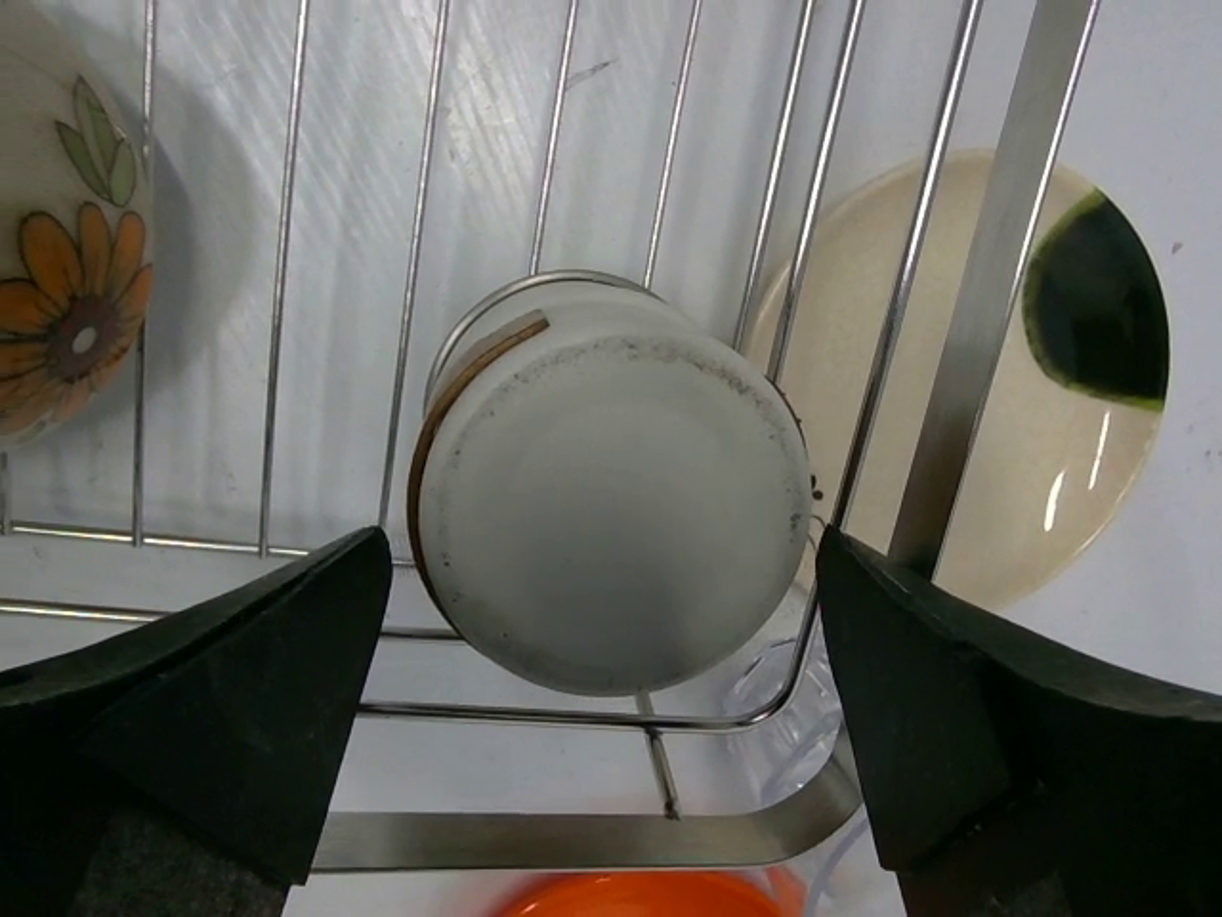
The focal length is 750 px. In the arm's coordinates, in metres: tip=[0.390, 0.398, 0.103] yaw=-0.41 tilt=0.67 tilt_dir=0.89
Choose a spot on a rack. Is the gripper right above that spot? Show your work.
Rack: at (443, 839)
Where the gripper would land: (600, 547)
Error right in the image ≈ -0.032 m
Error up in the image ≈ -0.046 m
Image right, in the arm's axes = (cos(yaw), sin(yaw)) = (cos(-0.41), sin(-0.41)) = (0.917, -0.399)
Image up, in the arm's axes = (-sin(yaw), cos(yaw)) = (0.399, 0.917)
Move = error right * image right + error up * image up = -0.032 * (0.917, -0.399) + (-0.046) * (0.399, 0.917) = (-0.048, -0.029) m
Goal = tip + move = (0.390, 0.398) + (-0.048, -0.029) = (0.342, 0.369) m
Distance to move = sqrt((-0.048)^2 + (-0.029)^2) = 0.056 m
Lined up (within 0.02 m)? 0.056 >= 0.02, so no
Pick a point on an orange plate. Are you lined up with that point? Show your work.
Orange plate: at (631, 889)
Where the gripper would land: (600, 547)
Error right in the image ≈ 0.021 m
Error up in the image ≈ -0.159 m
Image right, in the arm's axes = (cos(yaw), sin(yaw)) = (cos(-0.41), sin(-0.41)) = (0.917, -0.399)
Image up, in the arm's axes = (-sin(yaw), cos(yaw)) = (0.399, 0.917)
Move = error right * image right + error up * image up = 0.021 * (0.917, -0.399) + (-0.159) * (0.399, 0.917) = (-0.044, -0.154) m
Goal = tip + move = (0.390, 0.398) + (-0.044, -0.154) = (0.346, 0.244) m
Distance to move = sqrt((-0.044)^2 + (-0.154)^2) = 0.160 m
Lined up (within 0.02 m)? 0.160 >= 0.02, so no
